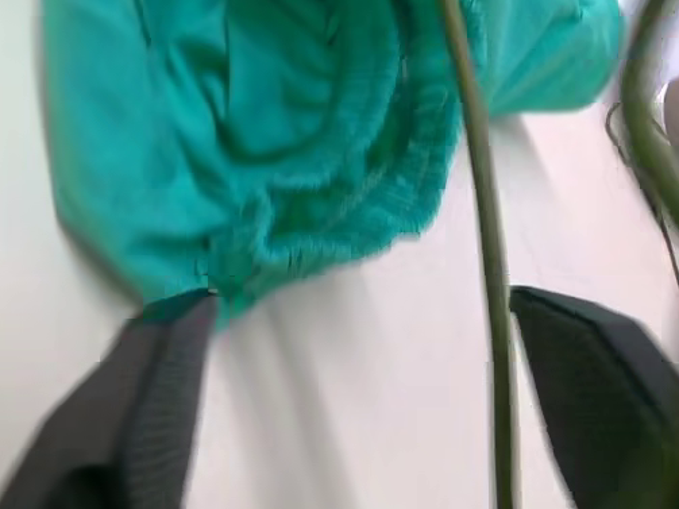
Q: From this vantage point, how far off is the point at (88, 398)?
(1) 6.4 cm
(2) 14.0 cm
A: 1
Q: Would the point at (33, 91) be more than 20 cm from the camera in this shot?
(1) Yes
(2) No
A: 2
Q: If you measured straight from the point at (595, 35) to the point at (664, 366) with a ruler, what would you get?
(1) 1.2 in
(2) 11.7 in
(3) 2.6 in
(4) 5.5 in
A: 2
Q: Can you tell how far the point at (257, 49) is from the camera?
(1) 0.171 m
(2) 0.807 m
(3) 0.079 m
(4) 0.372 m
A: 1
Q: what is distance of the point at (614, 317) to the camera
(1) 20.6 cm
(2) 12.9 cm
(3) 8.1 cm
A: 3
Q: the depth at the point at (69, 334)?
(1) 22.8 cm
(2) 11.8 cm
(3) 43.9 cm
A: 2
